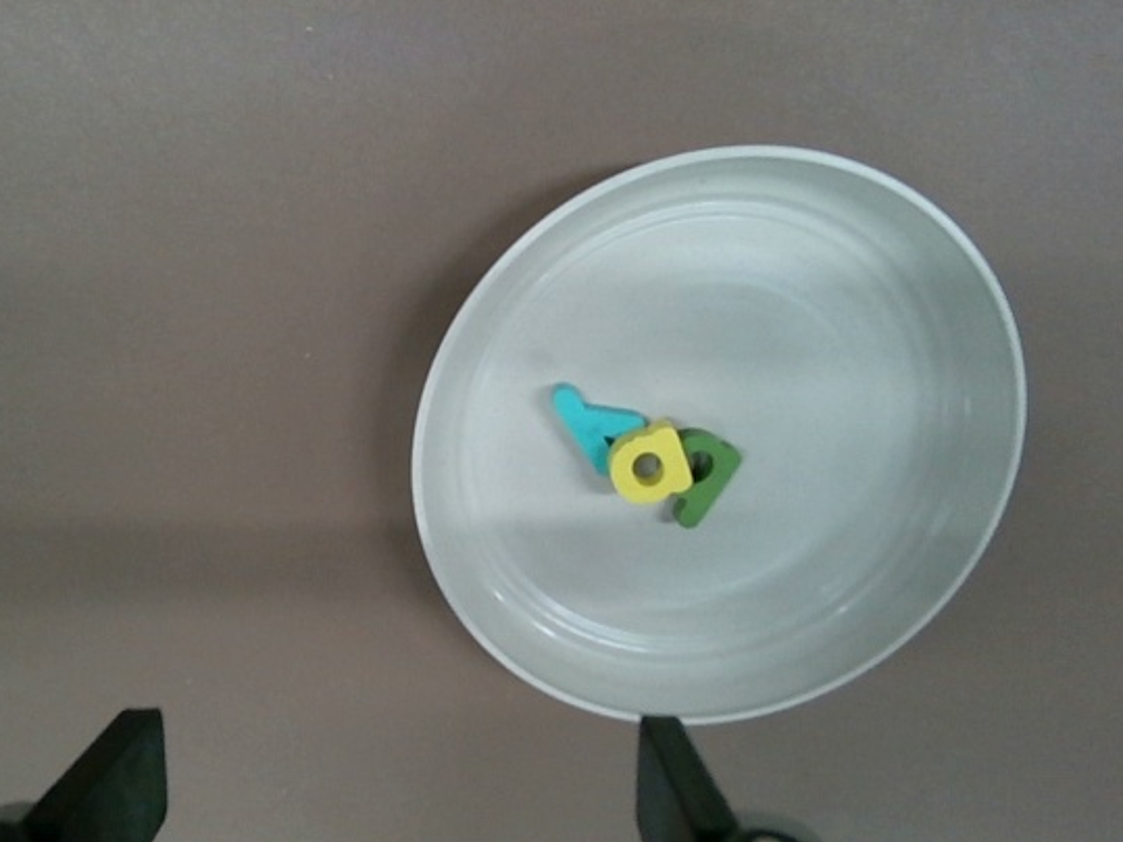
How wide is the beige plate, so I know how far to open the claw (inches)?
around 7.7in
